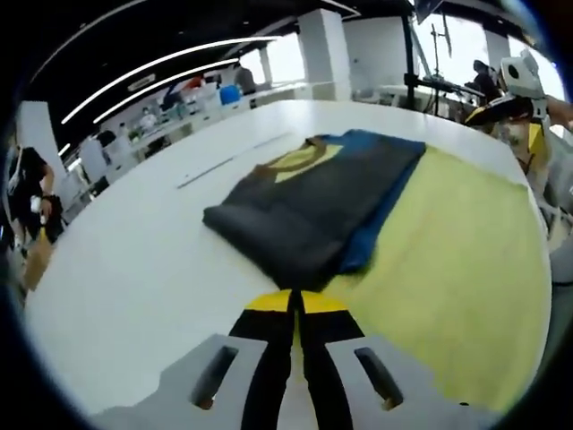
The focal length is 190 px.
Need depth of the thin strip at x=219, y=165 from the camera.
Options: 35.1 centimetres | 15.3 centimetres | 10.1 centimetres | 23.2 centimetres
35.1 centimetres
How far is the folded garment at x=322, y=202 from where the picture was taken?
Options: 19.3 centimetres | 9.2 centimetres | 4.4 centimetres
19.3 centimetres
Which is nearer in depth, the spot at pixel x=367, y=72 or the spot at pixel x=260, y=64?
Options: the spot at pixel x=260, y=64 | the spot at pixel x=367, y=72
the spot at pixel x=367, y=72
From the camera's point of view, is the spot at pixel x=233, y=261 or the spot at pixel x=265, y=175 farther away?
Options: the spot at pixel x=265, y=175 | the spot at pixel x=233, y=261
the spot at pixel x=265, y=175
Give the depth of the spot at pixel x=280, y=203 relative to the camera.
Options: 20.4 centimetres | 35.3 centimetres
20.4 centimetres
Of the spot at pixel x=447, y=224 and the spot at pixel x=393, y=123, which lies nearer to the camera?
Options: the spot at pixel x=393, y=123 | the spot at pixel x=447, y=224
the spot at pixel x=447, y=224
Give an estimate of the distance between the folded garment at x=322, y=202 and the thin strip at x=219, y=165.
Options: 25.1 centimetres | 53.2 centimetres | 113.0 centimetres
25.1 centimetres
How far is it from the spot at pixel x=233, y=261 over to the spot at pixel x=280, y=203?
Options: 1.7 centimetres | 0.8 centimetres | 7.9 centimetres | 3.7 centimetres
7.9 centimetres
